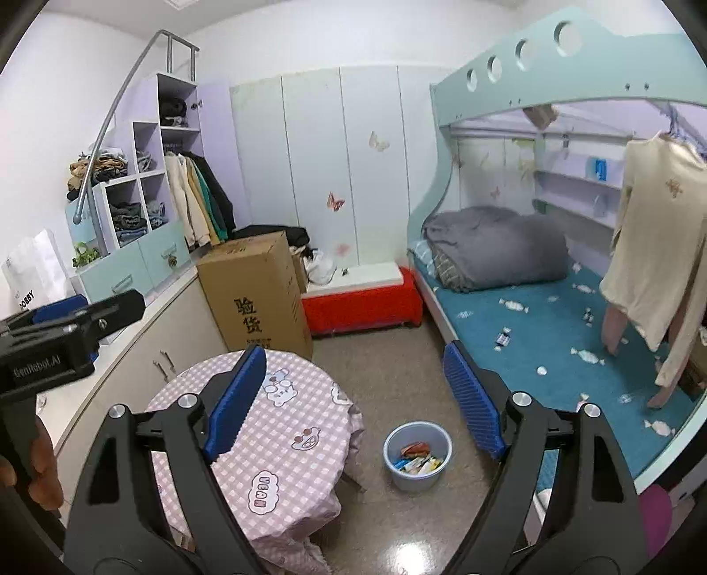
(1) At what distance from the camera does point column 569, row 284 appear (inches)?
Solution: about 50.4 inches
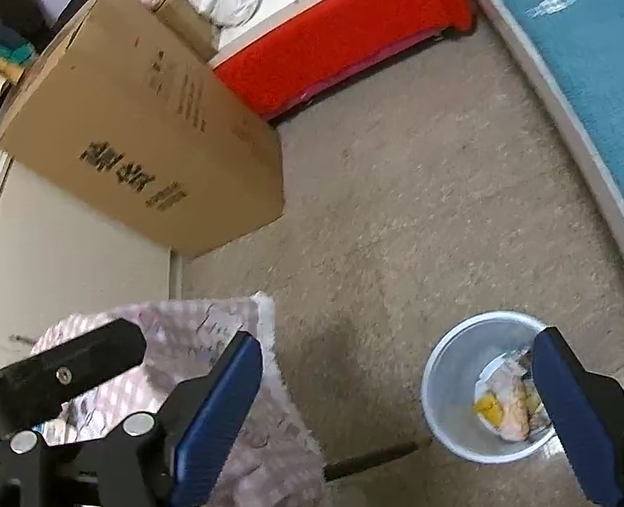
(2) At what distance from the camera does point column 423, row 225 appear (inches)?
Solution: about 42.6 inches
